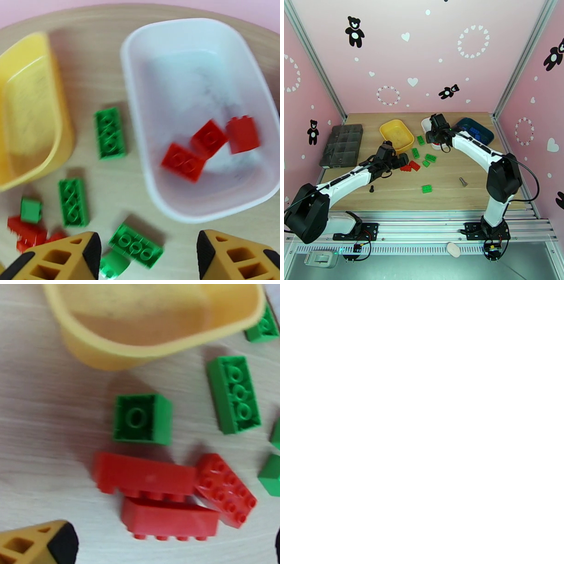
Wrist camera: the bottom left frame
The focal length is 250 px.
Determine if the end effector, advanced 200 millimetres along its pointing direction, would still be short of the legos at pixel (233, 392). No.
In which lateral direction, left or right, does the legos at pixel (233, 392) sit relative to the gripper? I'd say right.
